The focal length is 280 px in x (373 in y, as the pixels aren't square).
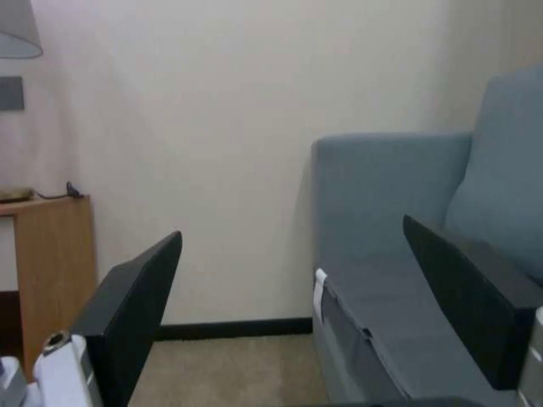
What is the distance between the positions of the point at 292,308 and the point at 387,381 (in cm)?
77.1

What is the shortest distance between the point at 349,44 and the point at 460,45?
17.28 inches

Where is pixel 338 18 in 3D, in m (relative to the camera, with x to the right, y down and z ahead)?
(0.249, -0.513, 1.031)

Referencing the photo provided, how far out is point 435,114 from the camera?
3.541ft

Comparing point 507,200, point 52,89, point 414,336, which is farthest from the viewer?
point 52,89

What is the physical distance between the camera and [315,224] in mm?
970

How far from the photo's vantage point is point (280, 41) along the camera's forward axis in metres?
1.03

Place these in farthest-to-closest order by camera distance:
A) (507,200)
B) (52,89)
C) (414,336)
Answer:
(52,89)
(507,200)
(414,336)

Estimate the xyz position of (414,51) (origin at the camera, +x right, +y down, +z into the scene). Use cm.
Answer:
(54.7, -43.1, 105.7)

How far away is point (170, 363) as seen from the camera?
0.96 meters

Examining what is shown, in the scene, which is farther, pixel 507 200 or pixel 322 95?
pixel 322 95

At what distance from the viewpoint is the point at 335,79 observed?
1049mm

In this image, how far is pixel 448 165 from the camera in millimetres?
888

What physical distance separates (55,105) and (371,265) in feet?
3.80

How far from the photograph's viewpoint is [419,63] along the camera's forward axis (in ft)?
3.48

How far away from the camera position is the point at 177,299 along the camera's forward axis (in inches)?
42.41

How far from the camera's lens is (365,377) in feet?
1.39

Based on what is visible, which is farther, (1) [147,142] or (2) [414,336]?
(1) [147,142]

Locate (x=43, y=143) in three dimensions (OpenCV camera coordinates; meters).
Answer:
(-0.836, -0.160, 1.010)

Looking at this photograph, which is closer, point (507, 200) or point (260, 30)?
point (507, 200)

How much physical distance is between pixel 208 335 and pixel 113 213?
501 mm

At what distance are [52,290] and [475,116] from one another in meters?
1.55

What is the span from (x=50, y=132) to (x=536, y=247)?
4.763 ft
